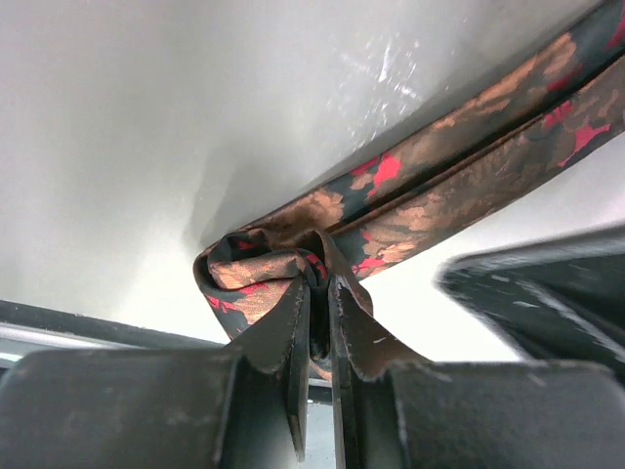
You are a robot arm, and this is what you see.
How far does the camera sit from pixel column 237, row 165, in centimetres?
15.7
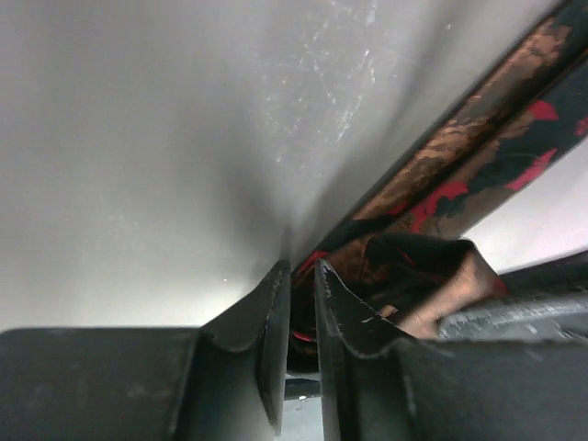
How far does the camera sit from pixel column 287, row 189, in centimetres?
12.7
